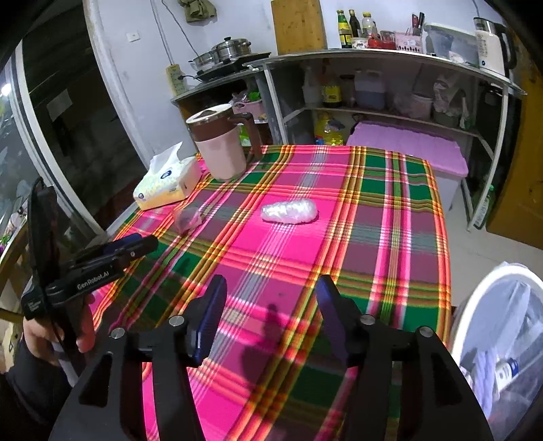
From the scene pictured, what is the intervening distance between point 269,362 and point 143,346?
0.131 meters

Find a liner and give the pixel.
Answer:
(475,322)

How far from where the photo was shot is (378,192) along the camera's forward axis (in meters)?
0.272

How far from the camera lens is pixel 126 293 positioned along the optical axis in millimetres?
253

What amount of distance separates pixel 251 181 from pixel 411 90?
3.608 feet

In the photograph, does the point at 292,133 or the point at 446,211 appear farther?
the point at 292,133

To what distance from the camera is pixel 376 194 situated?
27.0cm

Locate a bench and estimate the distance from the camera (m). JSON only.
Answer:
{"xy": [390, 237], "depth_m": 0.216}

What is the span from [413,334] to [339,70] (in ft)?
3.948

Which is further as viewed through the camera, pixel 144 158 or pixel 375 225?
pixel 144 158

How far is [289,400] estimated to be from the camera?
5.10 inches

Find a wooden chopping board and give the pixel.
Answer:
(297, 25)

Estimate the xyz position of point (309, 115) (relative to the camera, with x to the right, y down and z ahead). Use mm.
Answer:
(249, -704, 1159)

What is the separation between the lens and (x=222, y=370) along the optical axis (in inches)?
6.32

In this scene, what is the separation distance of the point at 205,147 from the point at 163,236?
0.572ft

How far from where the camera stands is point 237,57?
0.821 m

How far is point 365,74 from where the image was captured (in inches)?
29.16

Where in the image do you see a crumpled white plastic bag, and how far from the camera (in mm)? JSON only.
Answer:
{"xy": [290, 210], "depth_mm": 258}

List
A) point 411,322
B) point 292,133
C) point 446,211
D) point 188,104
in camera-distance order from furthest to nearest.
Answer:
point 188,104 > point 292,133 > point 446,211 > point 411,322

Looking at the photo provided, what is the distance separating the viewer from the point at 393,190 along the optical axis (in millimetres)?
267

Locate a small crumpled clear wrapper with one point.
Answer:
(188, 218)

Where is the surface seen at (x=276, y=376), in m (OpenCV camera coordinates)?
(0.006, 0.129, 0.149)
